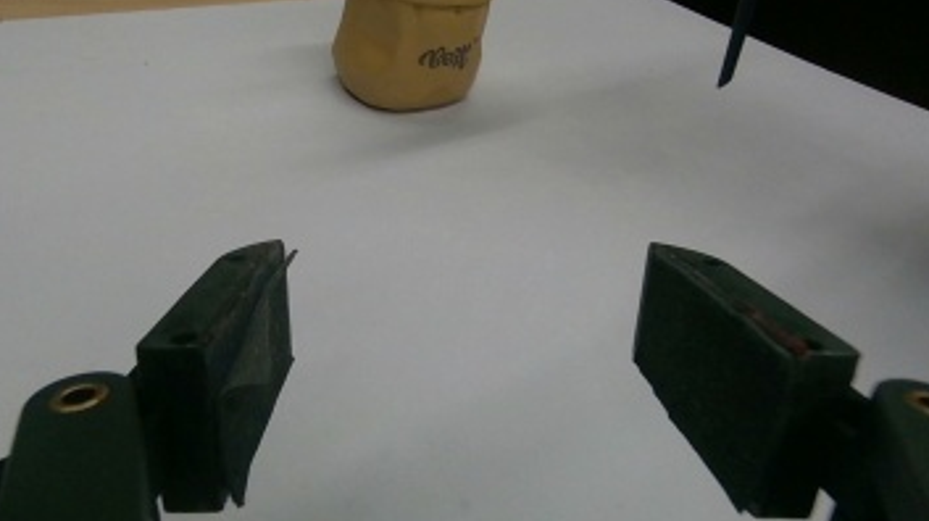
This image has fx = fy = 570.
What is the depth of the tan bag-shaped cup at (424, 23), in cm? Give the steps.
Actual size ~ 7.4 cm
Edge pixels: (346, 7), (480, 35)
Apparent size = sqrt((480 - 346)**2 + (35 - 7)**2) = 137 px
Depth = focal length * actual size / apparent size = 570 * 7.4 / 137 = 30.8 cm
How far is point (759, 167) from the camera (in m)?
0.348
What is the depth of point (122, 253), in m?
0.210
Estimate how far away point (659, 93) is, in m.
0.408
